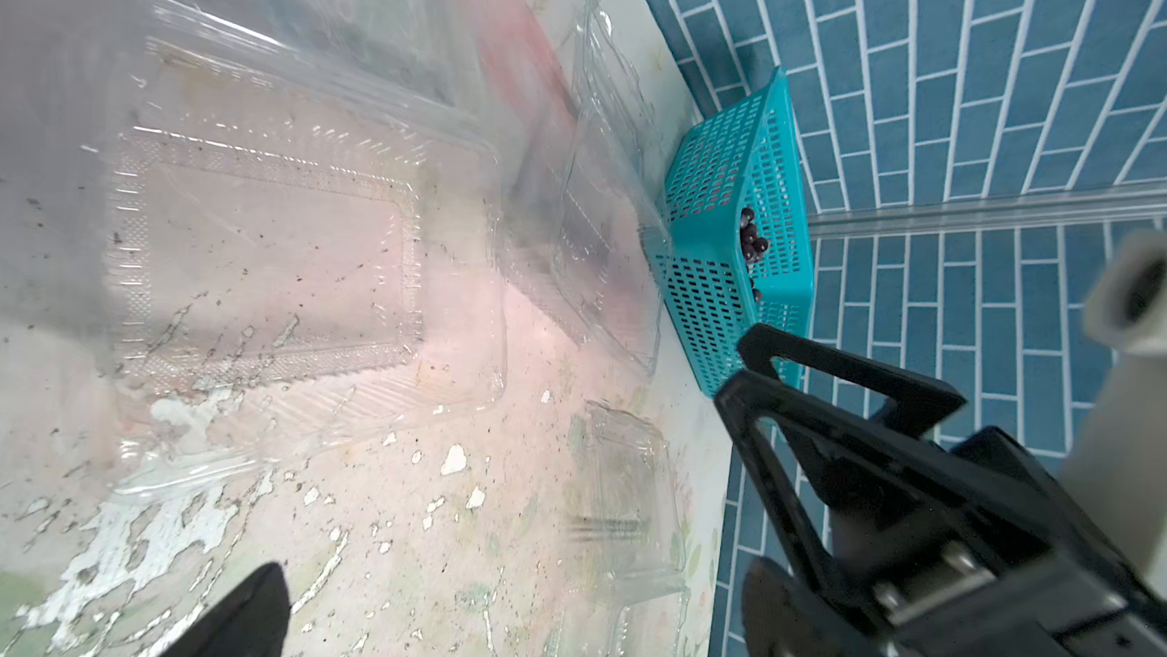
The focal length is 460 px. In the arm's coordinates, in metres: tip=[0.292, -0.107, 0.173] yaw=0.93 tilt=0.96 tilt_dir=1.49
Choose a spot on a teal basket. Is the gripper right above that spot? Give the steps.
Teal basket: at (733, 169)
Going straight down, the gripper lands at: (225, 425)
Error right in the picture ≈ 0.408 m
Error up in the picture ≈ 0.162 m
Picture right, in the arm's axes = (cos(yaw), sin(yaw)) = (cos(0.93), sin(0.93)) = (0.598, 0.802)
Picture up, in the arm's axes = (-sin(yaw), cos(yaw)) = (-0.802, 0.598)
Move = error right × picture right + error up × picture up = 0.408 × (0.598, 0.802) + 0.162 × (-0.802, 0.598) = (0.114, 0.424) m
Target = tip + move = (0.292, -0.107) + (0.114, 0.424) = (0.406, 0.317) m
Distance to move = √(0.114² + 0.424²) = 0.439 m
Lined up (within 0.02 m)? 0.439 ≥ 0.02, so no
